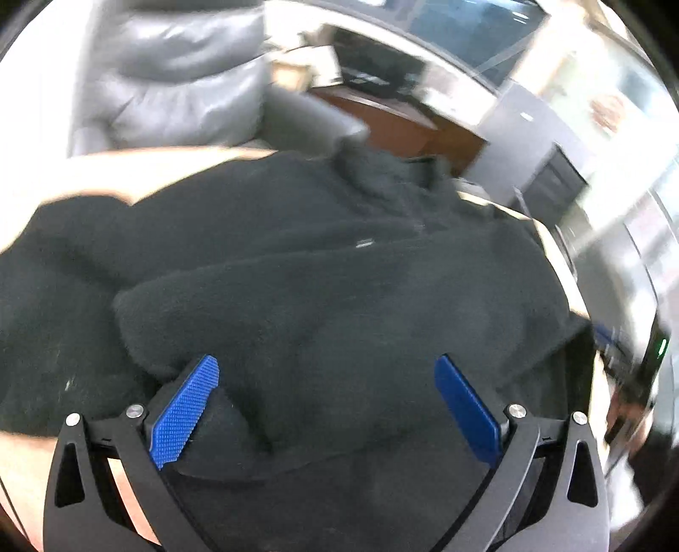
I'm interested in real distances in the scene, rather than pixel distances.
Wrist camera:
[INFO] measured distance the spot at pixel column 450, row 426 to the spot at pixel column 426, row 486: 5.3 centimeters
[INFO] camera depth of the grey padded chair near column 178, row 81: 48.0 centimeters
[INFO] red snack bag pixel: no red snack bag visible
